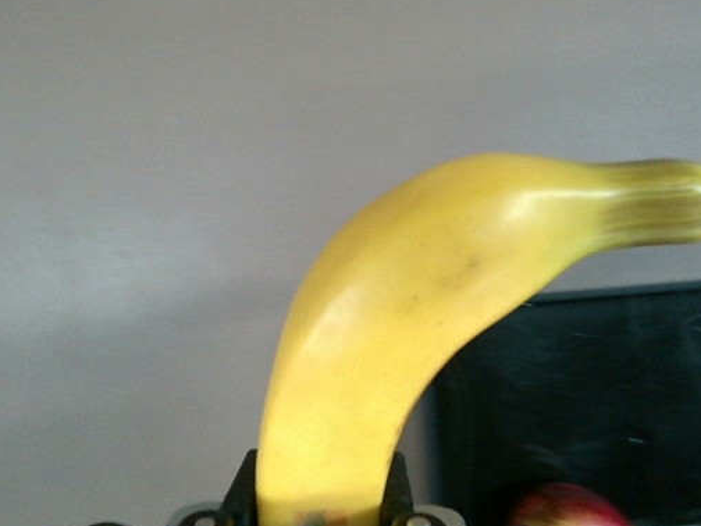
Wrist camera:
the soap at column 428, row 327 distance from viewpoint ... not in the image
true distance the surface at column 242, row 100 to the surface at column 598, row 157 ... 243 millimetres
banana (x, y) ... column 394, row 319
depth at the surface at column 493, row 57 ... 367 millimetres
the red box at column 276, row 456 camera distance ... not in this picture
